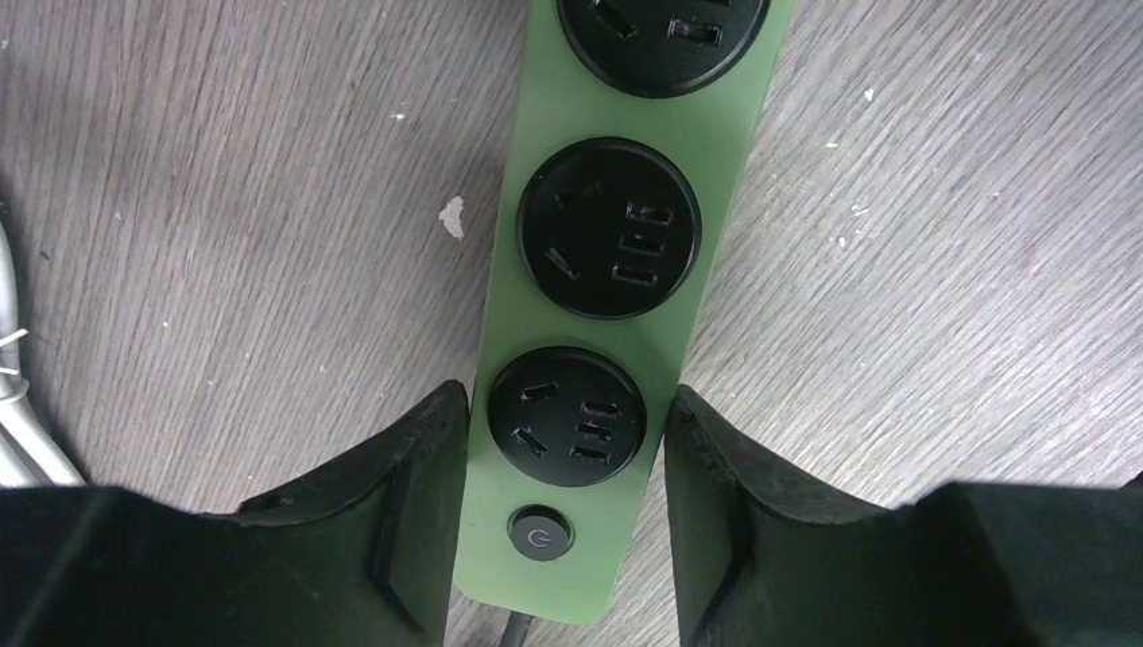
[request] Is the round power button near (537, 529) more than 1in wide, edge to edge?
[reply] No
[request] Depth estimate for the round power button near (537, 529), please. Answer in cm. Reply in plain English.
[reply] The round power button near (537, 529) sits 14.3cm from the camera.
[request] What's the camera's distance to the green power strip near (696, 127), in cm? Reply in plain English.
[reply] The distance between the lens and the green power strip near (696, 127) is 10.6cm.
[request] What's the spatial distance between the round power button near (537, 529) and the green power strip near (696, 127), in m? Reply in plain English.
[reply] The green power strip near (696, 127) lies at a distance from the round power button near (537, 529) of about 0.099m.
